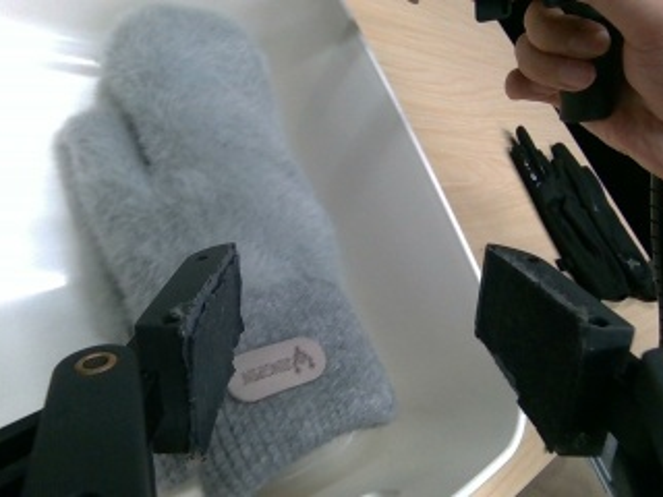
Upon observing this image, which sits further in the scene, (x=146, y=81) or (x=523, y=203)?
(x=523, y=203)

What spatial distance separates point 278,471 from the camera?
0.14 metres

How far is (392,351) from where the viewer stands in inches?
8.74

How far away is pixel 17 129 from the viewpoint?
0.21 meters

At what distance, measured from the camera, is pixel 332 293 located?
0.18 m

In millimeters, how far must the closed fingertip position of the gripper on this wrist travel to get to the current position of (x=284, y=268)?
66

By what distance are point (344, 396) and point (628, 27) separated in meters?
0.19

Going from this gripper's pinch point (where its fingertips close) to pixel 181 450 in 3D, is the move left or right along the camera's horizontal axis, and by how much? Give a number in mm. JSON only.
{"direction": "left", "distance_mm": 32}

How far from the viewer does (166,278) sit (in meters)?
0.15

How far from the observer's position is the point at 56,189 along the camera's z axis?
8.15 inches

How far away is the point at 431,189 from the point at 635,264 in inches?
17.56

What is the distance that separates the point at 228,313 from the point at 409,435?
13.9 centimetres

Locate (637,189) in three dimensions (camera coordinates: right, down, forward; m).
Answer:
(0.454, -0.088, 0.673)

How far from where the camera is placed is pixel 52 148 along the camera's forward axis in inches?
8.45

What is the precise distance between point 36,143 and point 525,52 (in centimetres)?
24.9

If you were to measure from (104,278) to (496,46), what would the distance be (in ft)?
2.13

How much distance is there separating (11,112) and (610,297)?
1.681 feet

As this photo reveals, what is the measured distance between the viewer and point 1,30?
0.722 ft

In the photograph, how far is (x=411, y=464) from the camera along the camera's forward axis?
182 mm

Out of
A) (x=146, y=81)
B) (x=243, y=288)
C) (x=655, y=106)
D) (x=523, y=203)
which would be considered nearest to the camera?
(x=243, y=288)

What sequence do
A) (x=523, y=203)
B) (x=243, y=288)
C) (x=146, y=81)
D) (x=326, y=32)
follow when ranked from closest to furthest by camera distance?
(x=243, y=288), (x=146, y=81), (x=326, y=32), (x=523, y=203)

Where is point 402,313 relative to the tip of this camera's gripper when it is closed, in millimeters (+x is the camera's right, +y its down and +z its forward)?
(28, 24, 106)

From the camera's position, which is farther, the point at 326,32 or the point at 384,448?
the point at 326,32

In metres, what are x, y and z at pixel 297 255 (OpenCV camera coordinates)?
(-0.014, 0.003, 0.180)

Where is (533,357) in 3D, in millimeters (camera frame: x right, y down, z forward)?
(37, 20, 83)

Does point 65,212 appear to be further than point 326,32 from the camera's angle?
No

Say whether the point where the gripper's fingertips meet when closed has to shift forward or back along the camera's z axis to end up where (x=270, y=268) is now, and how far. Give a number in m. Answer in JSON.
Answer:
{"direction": "forward", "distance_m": 0.058}
